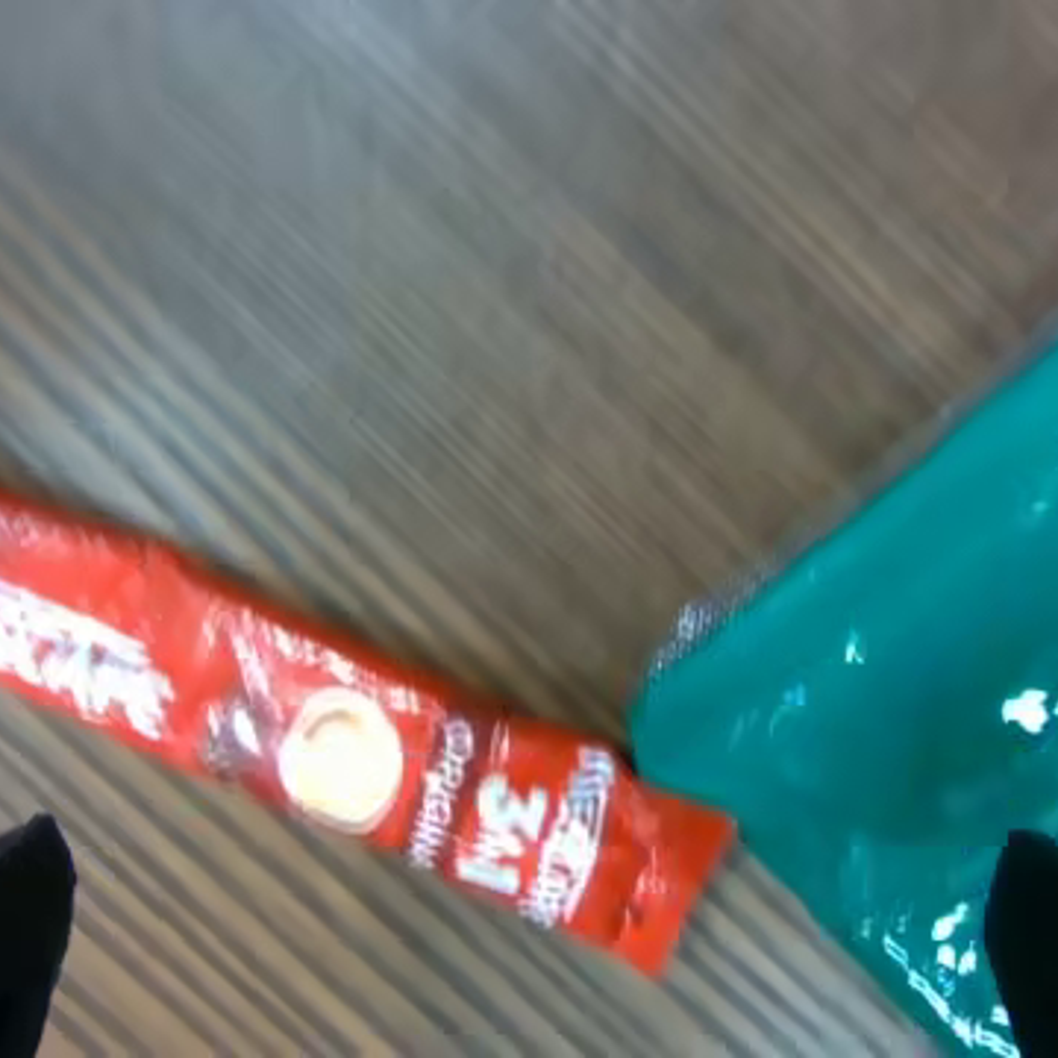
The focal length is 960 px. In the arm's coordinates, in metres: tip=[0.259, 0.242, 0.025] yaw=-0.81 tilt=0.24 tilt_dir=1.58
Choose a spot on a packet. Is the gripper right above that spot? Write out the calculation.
Packet: at (45, 598)
Spot straight below the gripper: (572, 725)
Offset right in the picture ≈ -0.077 m
Offset up in the picture ≈ 0.012 m
Picture right, in the arm's axes = (cos(yaw), sin(yaw)) = (cos(-0.81), sin(-0.81)) = (0.689, -0.724)
Picture up, in the arm's axes = (-sin(yaw), cos(yaw)) = (0.724, 0.689)
Move = offset right × picture right + offset up × picture up = -0.077 × (0.689, -0.724) + 0.012 × (0.724, 0.689) = (-0.044, 0.064) m
New position = tip + move = (0.259, 0.242) + (-0.044, 0.064) = (0.215, 0.306) m
Length of the move = √((-0.044)² + 0.064²) = 0.078 m
Lined up (within 0.02 m)? 0.078 ≥ 0.02, so no
